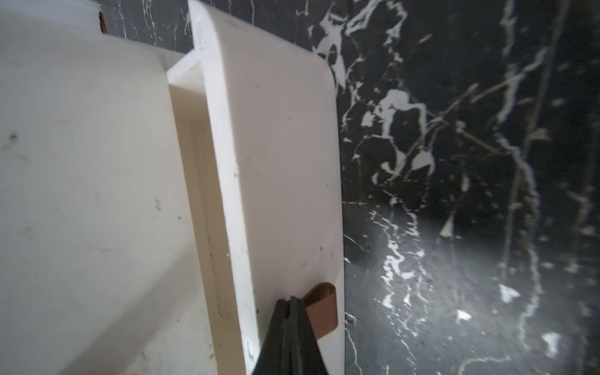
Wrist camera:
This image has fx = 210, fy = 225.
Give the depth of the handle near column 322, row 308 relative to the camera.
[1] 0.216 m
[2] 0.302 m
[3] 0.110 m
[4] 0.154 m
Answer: 3
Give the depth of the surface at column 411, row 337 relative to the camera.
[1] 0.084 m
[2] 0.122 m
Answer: 2
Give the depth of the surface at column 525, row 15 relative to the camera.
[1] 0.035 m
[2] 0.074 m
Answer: 2
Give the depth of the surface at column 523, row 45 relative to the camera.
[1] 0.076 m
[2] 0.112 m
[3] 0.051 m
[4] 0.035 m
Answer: 1
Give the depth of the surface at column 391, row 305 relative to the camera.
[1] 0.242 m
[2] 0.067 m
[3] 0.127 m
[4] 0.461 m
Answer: 3
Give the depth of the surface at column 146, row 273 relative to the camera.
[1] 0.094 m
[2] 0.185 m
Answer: 1
